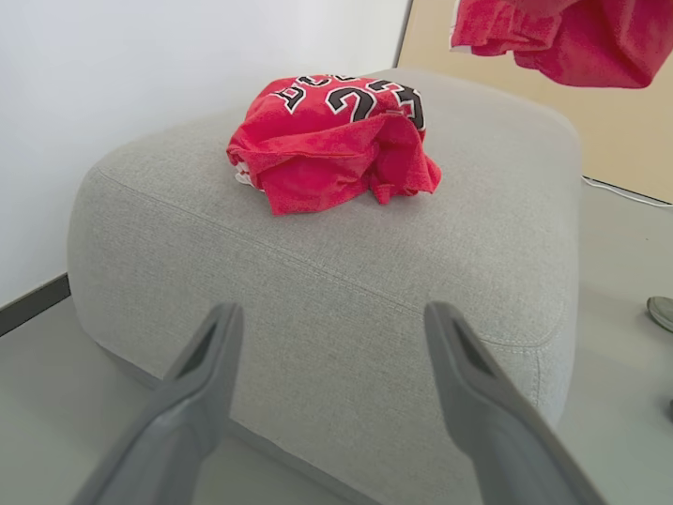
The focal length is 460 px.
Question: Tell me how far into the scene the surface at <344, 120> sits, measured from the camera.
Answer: 39.0 cm

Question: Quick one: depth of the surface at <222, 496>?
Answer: 53.0 cm

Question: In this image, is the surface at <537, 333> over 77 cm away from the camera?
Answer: no

